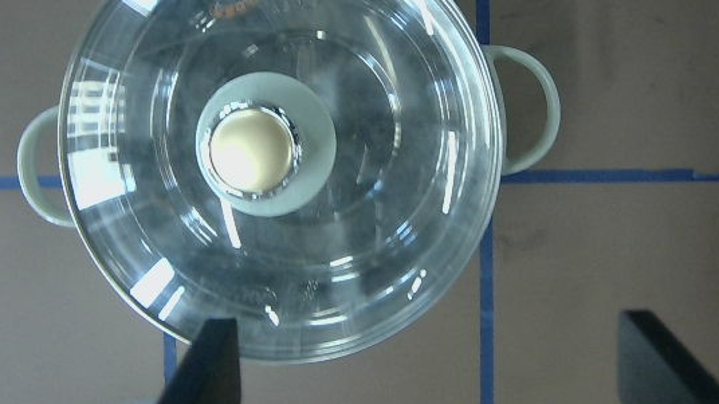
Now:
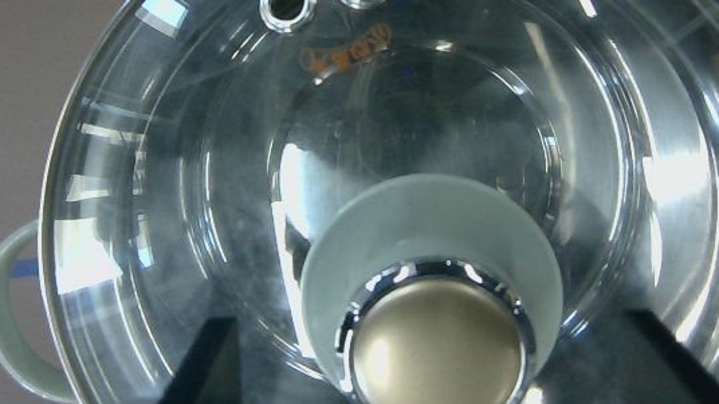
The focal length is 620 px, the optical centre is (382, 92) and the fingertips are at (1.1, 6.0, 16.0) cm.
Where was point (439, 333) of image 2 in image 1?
[256, 134]
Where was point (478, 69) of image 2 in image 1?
[340, 47]
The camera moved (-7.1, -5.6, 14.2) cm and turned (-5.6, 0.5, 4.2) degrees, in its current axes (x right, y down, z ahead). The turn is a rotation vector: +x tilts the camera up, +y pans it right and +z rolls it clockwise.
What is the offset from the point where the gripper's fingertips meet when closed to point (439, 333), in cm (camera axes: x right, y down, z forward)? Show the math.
Same point in image 1: (256, 134)
Lens distortion: small
Without the rotation = (256, 134) rotated by (5.6, -0.5, -4.2) degrees = (252, 83)
Shift in y = 83 - 333 = -250 px
Pixels from centre = 83 - 92 = -9 px
Depth = (focal length * move down - pixels from centre * move ahead) / shift = (620 * (-5.6) - (-9) * 14.2) / (-250) = (-3472 - (-127.8)) / (-250) = -3344.2 / (-250) = 13.4 cm
Right of the camera = (x - centre x) * depth / focal length = (439 - 382) * 13.4 / 620 = 1.2 cm
Down from the camera = (y - centre y) * depth / focal length = (333 - 92) * 13.4 / 620 = 5.2 cm
From the fingertips = (right, down, depth) - fingertips = (1.2, 5.2, 13.4) - (1.1, 6.0, 16.0) = (0.1, -0.8, -2.6) cm
Would closing now pinch that exact spot? maybe
